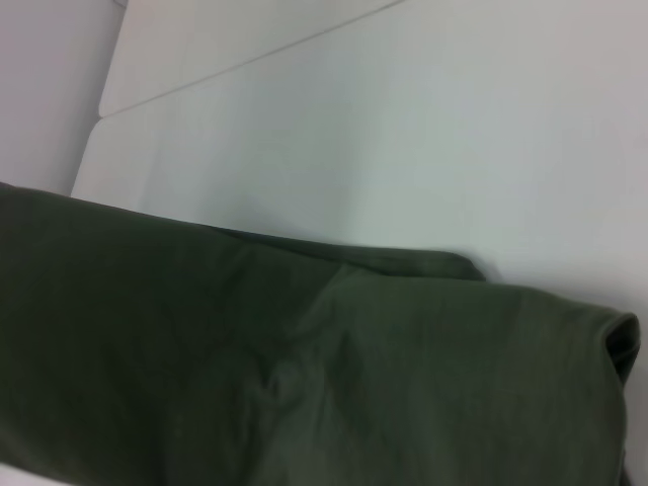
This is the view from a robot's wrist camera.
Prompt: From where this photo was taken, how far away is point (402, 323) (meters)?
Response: The depth of point (402, 323) is 0.359 m.

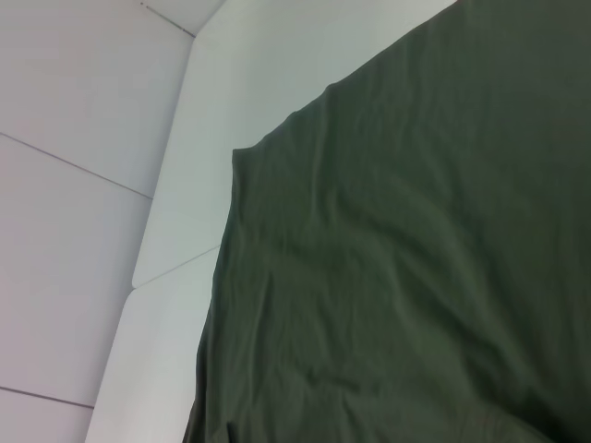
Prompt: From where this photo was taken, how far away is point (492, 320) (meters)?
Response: The depth of point (492, 320) is 0.349 m.

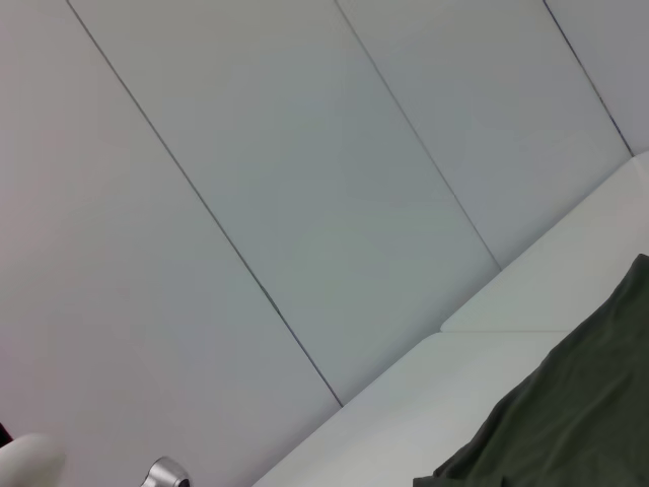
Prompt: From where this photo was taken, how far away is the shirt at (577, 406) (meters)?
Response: The depth of the shirt at (577, 406) is 0.578 m.

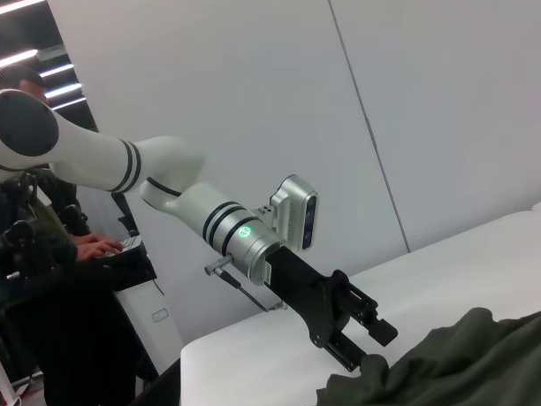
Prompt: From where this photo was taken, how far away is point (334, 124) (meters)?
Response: The depth of point (334, 124) is 0.859 m.

